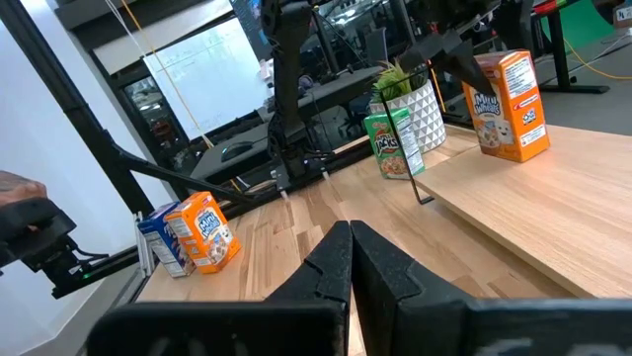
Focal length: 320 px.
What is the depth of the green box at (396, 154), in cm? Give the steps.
Real span ~ 12.3 cm
Opposite edges: (385, 112), (403, 178)
Span in pixels = sqrt((403 - 385)**2 + (178 - 112)**2) = 68 px
Depth = focal length * real span / span in pixels = 320 * 12.3 / 68 = 57.9 cm
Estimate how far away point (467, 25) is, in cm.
34.5
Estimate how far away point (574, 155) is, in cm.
35.3
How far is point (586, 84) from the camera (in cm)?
264.8
